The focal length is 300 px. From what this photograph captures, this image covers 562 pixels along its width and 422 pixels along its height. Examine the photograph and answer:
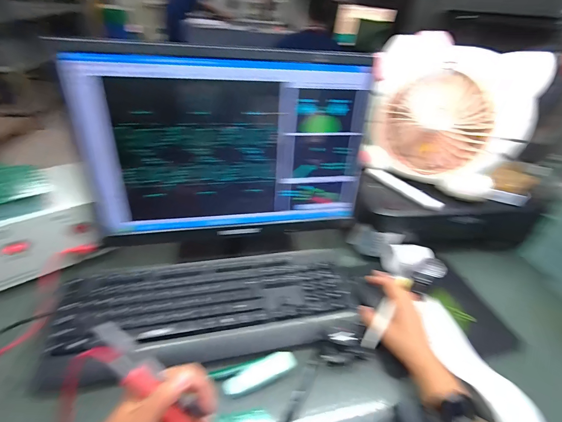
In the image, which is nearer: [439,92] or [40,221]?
[40,221]

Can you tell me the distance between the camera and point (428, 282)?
522 mm

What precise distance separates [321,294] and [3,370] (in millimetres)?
430

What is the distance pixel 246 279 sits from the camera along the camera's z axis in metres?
0.479

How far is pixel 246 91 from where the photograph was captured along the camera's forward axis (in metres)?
0.968

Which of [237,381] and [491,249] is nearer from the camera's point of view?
[237,381]

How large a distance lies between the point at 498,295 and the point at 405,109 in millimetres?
419

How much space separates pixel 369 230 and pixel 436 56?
0.332m

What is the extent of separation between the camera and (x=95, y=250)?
0.509 m

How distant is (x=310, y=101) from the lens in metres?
0.450

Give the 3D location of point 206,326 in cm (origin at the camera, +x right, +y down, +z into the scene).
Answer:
(-10.5, 16.4, 41.7)

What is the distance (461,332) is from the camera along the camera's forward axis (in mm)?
475

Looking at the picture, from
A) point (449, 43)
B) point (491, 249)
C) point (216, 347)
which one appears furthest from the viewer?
point (491, 249)

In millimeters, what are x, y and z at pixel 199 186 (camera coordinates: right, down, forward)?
(-134, -41, 486)

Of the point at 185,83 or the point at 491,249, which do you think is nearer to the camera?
the point at 491,249

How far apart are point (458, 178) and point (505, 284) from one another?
0.241m

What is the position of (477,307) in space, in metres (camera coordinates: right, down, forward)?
(0.339, 0.167, 0.510)

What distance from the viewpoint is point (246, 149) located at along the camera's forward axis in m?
0.468

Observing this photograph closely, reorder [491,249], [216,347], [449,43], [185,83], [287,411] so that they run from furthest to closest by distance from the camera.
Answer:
[185,83] → [491,249] → [449,43] → [216,347] → [287,411]

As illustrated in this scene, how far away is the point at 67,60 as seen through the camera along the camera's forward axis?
1.161 feet

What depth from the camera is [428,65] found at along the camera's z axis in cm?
53.1

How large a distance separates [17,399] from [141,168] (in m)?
0.322

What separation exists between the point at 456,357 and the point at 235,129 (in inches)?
18.71
